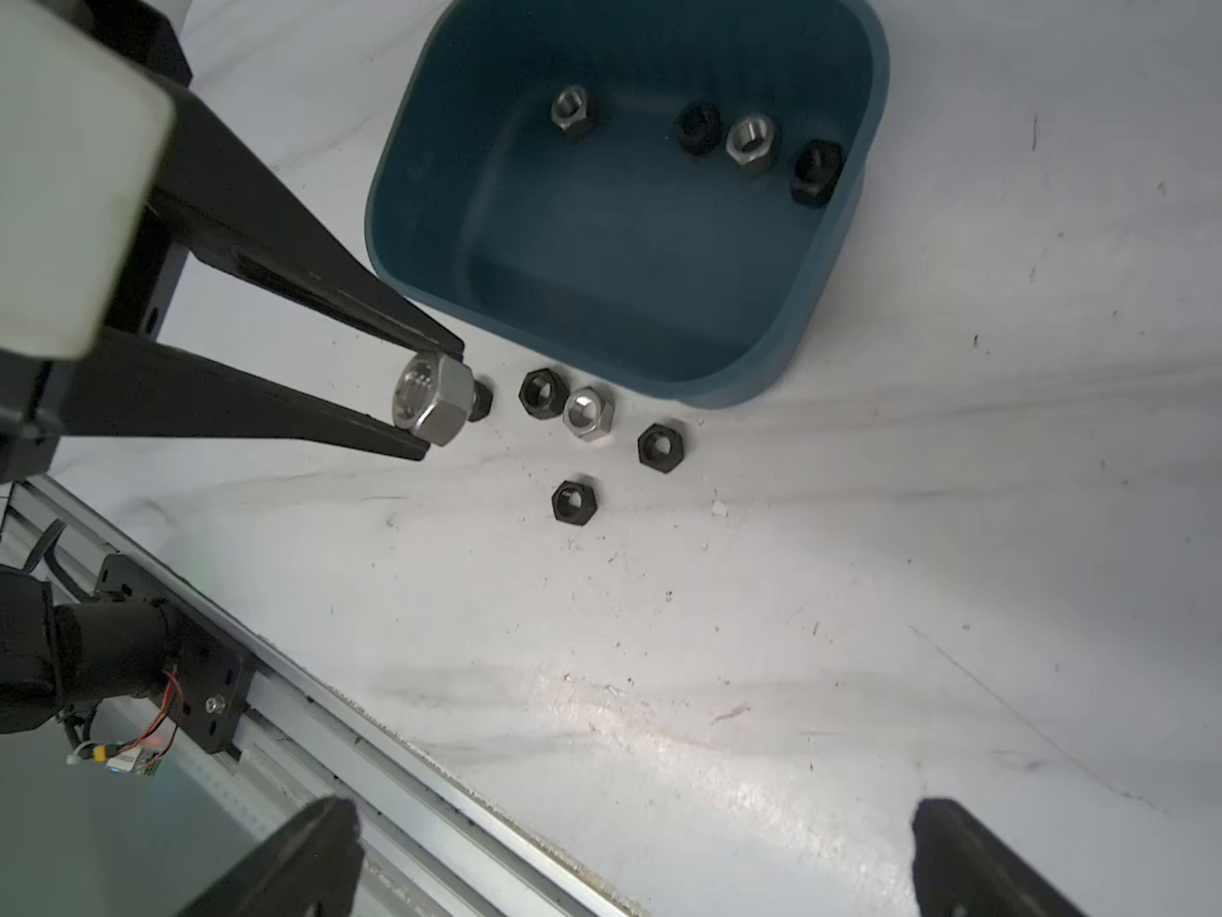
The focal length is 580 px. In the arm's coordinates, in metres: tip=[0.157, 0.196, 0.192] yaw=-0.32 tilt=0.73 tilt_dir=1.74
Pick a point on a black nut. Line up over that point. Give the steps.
Black nut: pixel (819, 161)
Spot straight below the gripper: (793, 693)
Offset right in the picture: about 0.023 m
Offset up in the picture: about 0.226 m
Picture right, in the arm's axes = (cos(yaw), sin(yaw)) = (cos(-0.32), sin(-0.32)) = (0.949, -0.315)
Picture up, in the arm's axes = (-sin(yaw), cos(yaw)) = (0.315, 0.949)
Move = offset right * picture right + offset up * picture up = 0.023 * (0.949, -0.315) + 0.226 * (0.315, 0.949) = (0.093, 0.207) m
Goal = tip + move = (0.157, 0.196) + (0.093, 0.207) = (0.250, 0.403) m
Distance to move = sqrt(0.093^2 + 0.207^2) = 0.227 m
Lined up before moving (within 0.02 m)? 0.227 >= 0.02, so no
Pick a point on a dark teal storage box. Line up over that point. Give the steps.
Dark teal storage box: pixel (614, 250)
Spot straight below the gripper: (793, 693)
Offset right in the picture: about -0.087 m
Offset up in the picture: about 0.214 m
Picture right, in the arm's axes = (cos(yaw), sin(yaw)) = (cos(-0.32), sin(-0.32)) = (0.949, -0.315)
Picture up, in the arm's axes = (-sin(yaw), cos(yaw)) = (0.315, 0.949)
Move = offset right * picture right + offset up * picture up = -0.087 * (0.949, -0.315) + 0.214 * (0.315, 0.949) = (-0.015, 0.230) m
Goal = tip + move = (0.157, 0.196) + (-0.015, 0.230) = (0.142, 0.426) m
Distance to move = sqrt((-0.015)^2 + 0.230^2) = 0.230 m
Lined up before moving (within 0.02 m)? 0.230 >= 0.02, so no
